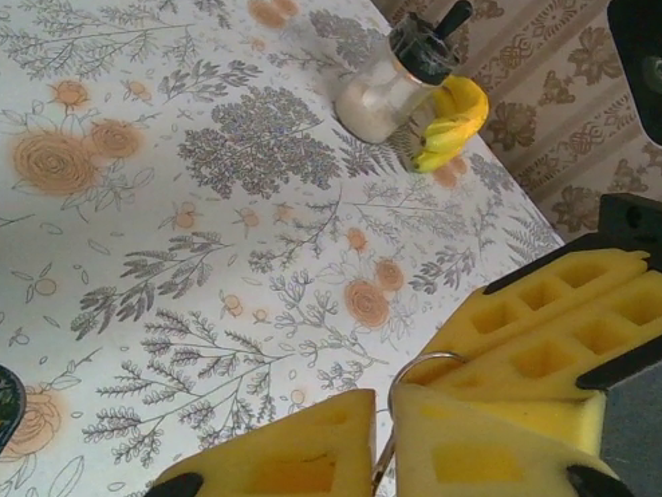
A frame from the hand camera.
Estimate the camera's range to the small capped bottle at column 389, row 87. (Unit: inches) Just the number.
17.4

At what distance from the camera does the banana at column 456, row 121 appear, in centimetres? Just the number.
49.3

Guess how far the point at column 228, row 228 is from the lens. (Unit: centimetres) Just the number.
35.3

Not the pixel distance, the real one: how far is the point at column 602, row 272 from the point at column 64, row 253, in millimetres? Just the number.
263

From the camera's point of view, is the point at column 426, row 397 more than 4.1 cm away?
yes

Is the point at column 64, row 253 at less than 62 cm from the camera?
yes

